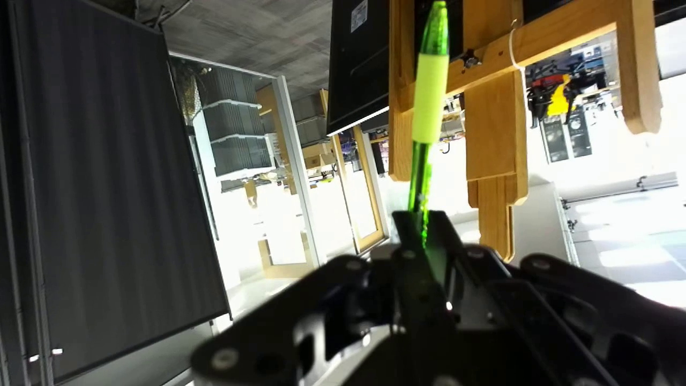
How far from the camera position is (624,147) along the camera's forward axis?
5628 millimetres

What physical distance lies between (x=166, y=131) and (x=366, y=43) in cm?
151.9

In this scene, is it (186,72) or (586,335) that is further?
(186,72)

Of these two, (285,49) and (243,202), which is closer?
(285,49)

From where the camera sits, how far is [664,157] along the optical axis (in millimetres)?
5211

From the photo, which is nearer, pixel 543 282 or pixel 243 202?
pixel 543 282

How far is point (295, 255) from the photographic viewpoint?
14.425 ft

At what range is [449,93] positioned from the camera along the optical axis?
2.658ft

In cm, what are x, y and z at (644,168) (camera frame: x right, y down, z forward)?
(413.1, -36.0, 545.1)

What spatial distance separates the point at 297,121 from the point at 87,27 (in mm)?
3090

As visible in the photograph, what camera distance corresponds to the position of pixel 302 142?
197.83 inches

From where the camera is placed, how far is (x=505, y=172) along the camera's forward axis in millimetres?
697

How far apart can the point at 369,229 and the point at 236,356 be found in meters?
5.774

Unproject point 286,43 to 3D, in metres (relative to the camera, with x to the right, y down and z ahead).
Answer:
(-0.500, -1.275, 3.310)

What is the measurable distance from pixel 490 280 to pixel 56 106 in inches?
84.10

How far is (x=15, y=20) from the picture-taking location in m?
1.654

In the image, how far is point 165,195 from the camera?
2163 mm
